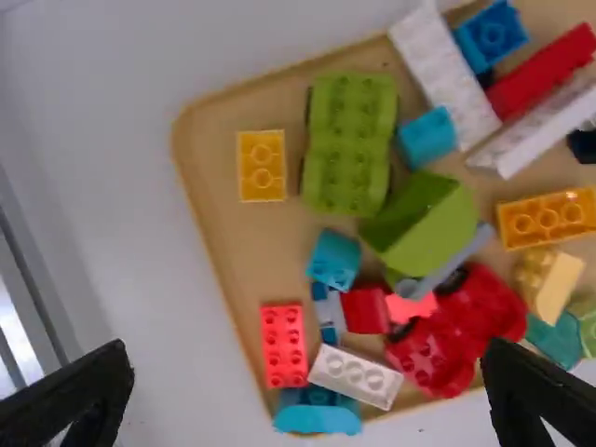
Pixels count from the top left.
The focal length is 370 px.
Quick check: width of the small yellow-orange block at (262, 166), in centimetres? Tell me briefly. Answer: 3 centimeters wide.
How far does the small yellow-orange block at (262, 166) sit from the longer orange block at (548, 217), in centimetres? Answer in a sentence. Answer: It's about 20 centimeters.
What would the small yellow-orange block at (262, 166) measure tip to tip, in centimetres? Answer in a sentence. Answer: I'd put the small yellow-orange block at (262, 166) at 5 centimeters.
